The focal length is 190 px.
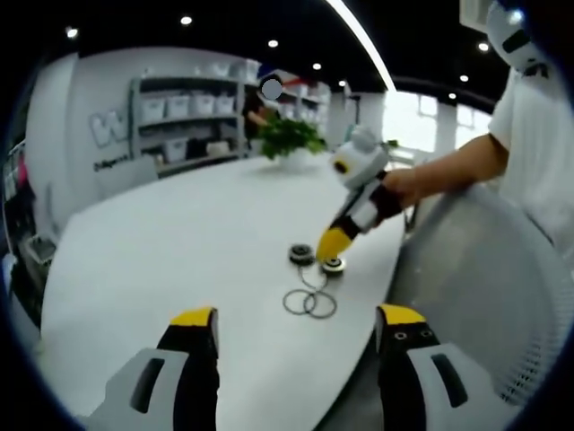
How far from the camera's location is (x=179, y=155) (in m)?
2.03

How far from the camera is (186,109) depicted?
5.594 feet

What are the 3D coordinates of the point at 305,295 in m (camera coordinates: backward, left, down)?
(-0.251, -0.018, 0.103)

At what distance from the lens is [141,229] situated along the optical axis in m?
0.40

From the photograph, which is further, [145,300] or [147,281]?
[147,281]

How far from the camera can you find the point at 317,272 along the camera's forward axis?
0.29 m

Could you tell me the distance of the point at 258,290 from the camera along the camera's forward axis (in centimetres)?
25.8

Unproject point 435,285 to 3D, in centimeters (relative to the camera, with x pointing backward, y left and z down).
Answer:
(-21.9, -21.7, 9.7)

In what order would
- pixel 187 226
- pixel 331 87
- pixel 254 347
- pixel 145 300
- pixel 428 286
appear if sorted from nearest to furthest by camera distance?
pixel 254 347 < pixel 145 300 < pixel 428 286 < pixel 187 226 < pixel 331 87

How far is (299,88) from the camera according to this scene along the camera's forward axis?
120.46 inches

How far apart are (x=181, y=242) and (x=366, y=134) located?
398 millimetres

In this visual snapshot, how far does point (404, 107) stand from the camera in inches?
145.86

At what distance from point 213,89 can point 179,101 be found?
0.81 m

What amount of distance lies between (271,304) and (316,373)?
11.1 centimetres

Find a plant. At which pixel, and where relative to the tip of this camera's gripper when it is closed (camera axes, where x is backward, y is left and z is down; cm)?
(287, 139), offset (-74.5, 2.9, -45.0)

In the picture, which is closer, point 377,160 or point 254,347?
point 254,347

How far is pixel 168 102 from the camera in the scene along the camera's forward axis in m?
1.47

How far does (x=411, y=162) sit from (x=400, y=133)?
2.09 metres
